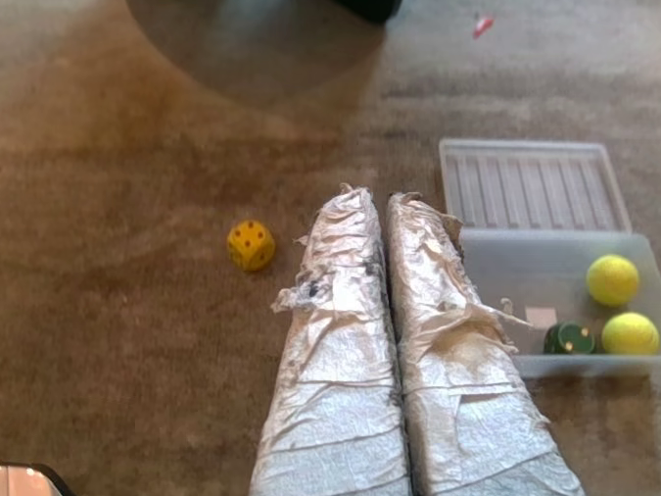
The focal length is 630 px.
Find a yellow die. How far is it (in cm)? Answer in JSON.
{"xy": [251, 244], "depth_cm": 84.3}
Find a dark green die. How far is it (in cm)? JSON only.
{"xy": [569, 339], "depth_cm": 77.1}
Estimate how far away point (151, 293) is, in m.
0.854
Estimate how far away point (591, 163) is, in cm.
100.0
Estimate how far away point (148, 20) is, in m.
1.182
